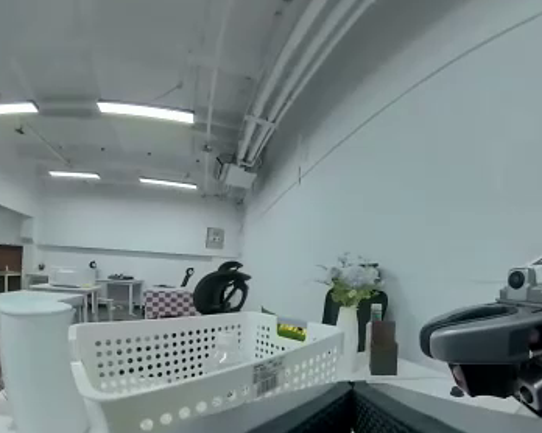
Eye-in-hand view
distance camera to the white perforated basket seen at column 193, row 366 - 0.40 metres.
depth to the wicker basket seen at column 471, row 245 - Not in frame.
range to the spot at pixel column 309, row 245 - 2.22 metres.
